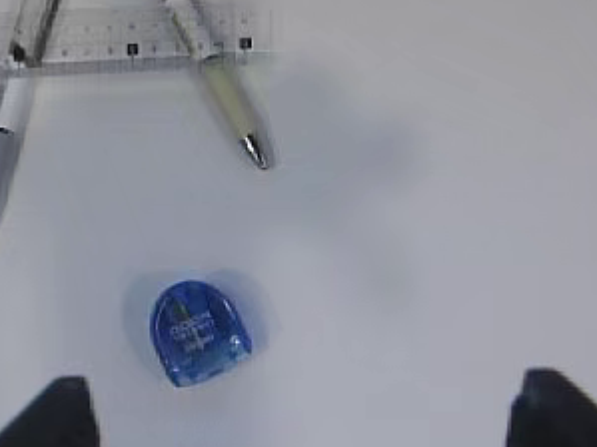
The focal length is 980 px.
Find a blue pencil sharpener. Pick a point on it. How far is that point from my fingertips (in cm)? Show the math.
Where the fingertips would meet: pixel (295, 401), depth ≈ 12.1 cm
Blue pencil sharpener: pixel (202, 342), depth ≈ 39.8 cm
Forward = object depth - fingertip depth = 39.8 - 12.1 = 27.7 cm
Right of the fingertips ≈ -4.0 cm
Down from the fingertips ≈ 3.4 cm
Straight-line distance = √(forward² + right² + down²) = √(27.7² + (-4.0)² + 3.4²) = 28.2 cm
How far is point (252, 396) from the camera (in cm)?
41.0
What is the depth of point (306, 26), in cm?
43.9
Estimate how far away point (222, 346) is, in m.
0.399
